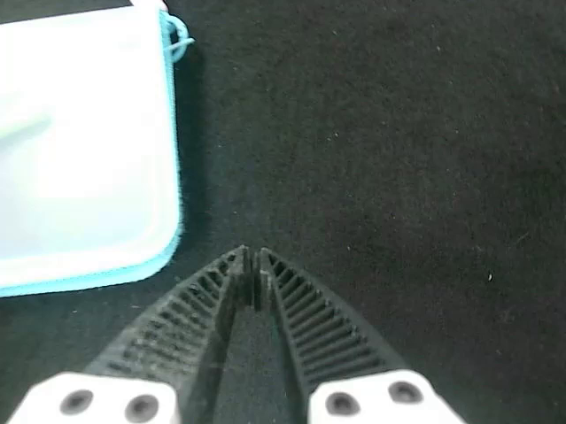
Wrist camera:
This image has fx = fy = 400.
delta depth the spot at (15, 260) vs the spot at (215, 268)?
2.6 in.
Can you tell how far the spot at (237, 35) is from the camera?
8.5 in.
The spot at (98, 96) is how far from the camera?
8.2 in.
